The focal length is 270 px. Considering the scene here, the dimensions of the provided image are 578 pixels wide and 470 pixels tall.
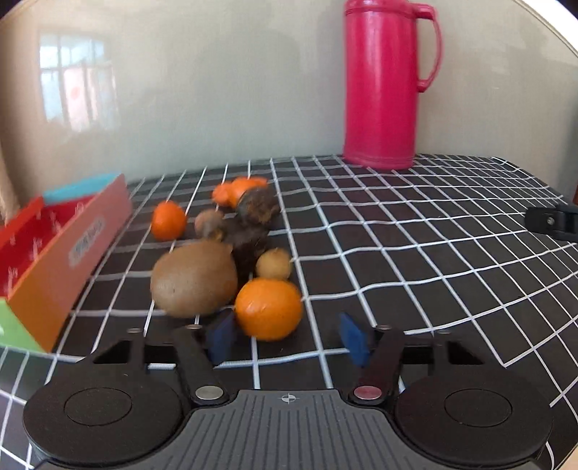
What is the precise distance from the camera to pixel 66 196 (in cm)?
29.0

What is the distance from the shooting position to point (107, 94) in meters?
0.374

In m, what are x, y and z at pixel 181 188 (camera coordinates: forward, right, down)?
(0.380, -0.162, -0.093)

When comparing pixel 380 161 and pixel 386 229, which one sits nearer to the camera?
pixel 386 229

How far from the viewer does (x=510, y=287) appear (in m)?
0.183

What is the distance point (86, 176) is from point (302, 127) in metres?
0.477

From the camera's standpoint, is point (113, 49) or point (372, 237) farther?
point (113, 49)

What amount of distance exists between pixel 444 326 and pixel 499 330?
0.165 ft

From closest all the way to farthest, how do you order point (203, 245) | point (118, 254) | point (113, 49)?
point (203, 245) < point (118, 254) < point (113, 49)

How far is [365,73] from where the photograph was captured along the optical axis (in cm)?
35.4

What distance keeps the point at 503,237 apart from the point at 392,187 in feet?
0.564

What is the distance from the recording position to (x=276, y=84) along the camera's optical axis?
0.431 m

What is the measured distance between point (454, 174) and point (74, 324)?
1.882 feet

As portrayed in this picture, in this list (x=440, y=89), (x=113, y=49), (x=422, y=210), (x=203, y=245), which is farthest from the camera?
(x=440, y=89)

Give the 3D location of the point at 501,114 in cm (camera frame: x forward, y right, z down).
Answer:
(49.1, 58.0, -36.7)

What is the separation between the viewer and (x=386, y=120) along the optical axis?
0.383 metres

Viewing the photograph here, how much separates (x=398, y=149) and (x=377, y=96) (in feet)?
0.318

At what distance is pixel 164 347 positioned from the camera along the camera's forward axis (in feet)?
0.276

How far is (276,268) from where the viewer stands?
19.4 cm

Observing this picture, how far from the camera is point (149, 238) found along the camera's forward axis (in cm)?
26.6

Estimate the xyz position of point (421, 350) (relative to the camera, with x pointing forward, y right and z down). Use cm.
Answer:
(8.4, 4.7, 3.6)

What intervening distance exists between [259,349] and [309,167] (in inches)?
13.35

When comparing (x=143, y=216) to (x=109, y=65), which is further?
(x=109, y=65)
